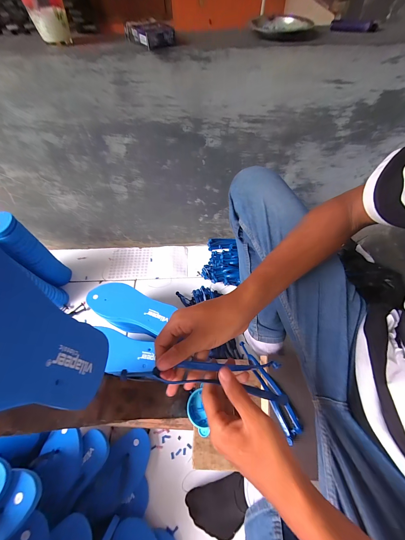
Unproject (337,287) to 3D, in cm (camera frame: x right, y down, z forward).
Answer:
(22.8, 3.0, 36.8)

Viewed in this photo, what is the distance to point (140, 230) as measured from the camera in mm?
734

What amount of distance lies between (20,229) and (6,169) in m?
0.152

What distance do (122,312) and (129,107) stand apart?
443 mm

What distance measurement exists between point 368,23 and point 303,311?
504mm

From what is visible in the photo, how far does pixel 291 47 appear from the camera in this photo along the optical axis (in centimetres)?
36.4

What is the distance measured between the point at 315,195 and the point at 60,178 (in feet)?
2.272

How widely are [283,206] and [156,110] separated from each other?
321mm

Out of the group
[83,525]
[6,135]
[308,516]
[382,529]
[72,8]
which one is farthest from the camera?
[72,8]

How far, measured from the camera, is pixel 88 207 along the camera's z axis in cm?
64.8

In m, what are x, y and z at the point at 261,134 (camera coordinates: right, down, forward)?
(0.129, -0.299, 0.480)

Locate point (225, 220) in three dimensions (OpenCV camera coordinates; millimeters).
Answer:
(72, -158, 697)

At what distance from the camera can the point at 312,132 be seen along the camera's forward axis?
477 millimetres

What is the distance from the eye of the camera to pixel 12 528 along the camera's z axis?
1.037ft

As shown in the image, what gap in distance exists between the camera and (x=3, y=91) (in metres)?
0.412

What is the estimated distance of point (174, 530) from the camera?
1.415 ft

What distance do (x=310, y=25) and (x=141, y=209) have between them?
0.522 m

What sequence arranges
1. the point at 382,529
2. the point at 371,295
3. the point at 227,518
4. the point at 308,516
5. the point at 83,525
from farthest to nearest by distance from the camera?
the point at 371,295 > the point at 227,518 > the point at 83,525 > the point at 382,529 > the point at 308,516

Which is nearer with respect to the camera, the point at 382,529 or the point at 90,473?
the point at 382,529

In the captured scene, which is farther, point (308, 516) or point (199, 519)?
point (199, 519)

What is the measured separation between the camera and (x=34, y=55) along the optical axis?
0.376 m

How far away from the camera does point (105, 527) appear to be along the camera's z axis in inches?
15.96
